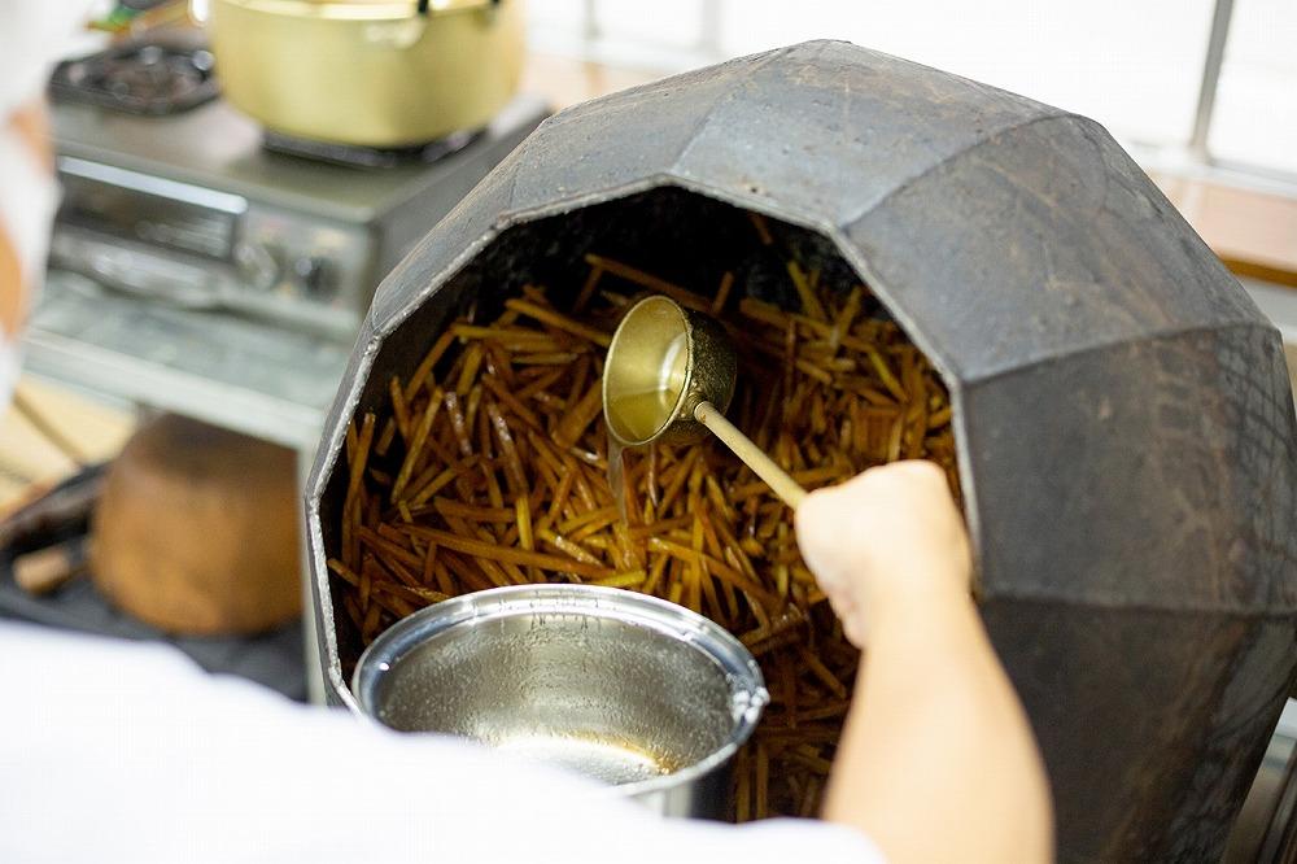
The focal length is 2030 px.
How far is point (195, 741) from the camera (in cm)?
84.0
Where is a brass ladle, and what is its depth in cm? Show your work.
Position in the image: (678, 387)
Opposite edges: (619, 324), (795, 509)
Span in the image = sqrt((795 - 619)**2 + (509 - 324)**2) = 255 px
True span ~ 15.0 cm
Distance = focal length * true span / span in the image = 2030 * 15.0 / 255 = 119.4 cm
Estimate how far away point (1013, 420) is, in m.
0.957
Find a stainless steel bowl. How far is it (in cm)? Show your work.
Position in the image: (577, 686)
Opposite edges: (367, 651), (756, 721)
Span in the image = sqrt((756 - 367)**2 + (721 - 651)**2) = 395 px
True span ~ 22.0 cm
Distance = focal length * true span / span in the image = 2030 * 22.0 / 395 = 113.1 cm
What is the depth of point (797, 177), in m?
0.995
